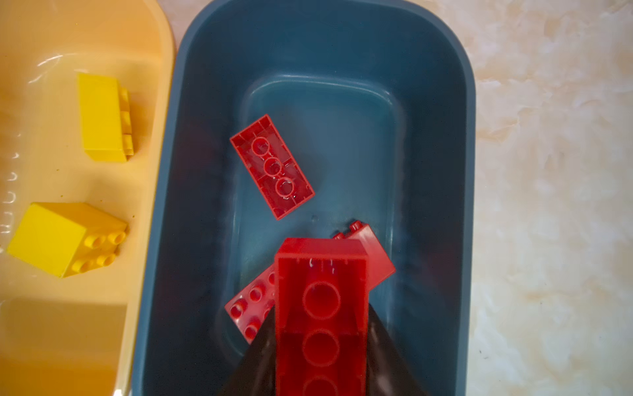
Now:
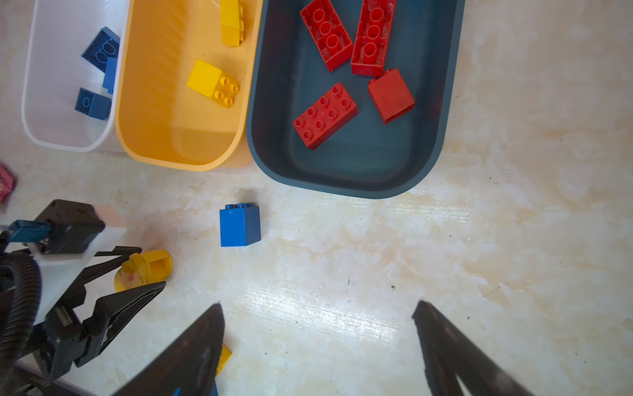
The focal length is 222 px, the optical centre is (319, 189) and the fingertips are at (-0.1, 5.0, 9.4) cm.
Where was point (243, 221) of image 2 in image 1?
out of view
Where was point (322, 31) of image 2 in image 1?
[267, 170]
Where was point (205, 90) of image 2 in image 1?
[51, 267]
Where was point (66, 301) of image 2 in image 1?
out of view
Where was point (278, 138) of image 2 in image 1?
[201, 317]
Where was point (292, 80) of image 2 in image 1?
[222, 226]
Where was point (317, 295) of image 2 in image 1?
out of view
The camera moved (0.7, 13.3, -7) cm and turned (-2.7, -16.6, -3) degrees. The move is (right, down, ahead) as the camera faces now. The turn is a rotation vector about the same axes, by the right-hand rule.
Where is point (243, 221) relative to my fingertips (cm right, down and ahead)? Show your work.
Match in image 1: out of view, so can't triangulate
Depth: about 23.7 cm
Right of the camera = (x - centre x) * depth / focal length = (243 - 319) * 23.7 / 222 = -8.1 cm
Down from the camera = (y - centre y) * depth / focal length = (221 - 189) * 23.7 / 222 = 3.4 cm
From the fingertips = (right, down, depth) - fingertips = (-8.1, 3.4, 23.7) - (-0.1, 5.0, 9.4) = (-8.0, -1.6, 14.3) cm
Would closing now pinch that exact spot? no
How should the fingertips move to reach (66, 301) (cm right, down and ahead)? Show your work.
Match in image 1: out of view, so can't triangulate
Depth: about 20.2 cm
Right of the camera: about -23.2 cm
Down from the camera: about 9.6 cm
From the fingertips = (right, down, depth) - fingertips = (-23.2, 9.6, 20.2) - (-0.1, 5.0, 9.4) = (-23.1, 4.6, 10.8) cm
Would closing now pinch that exact spot? no
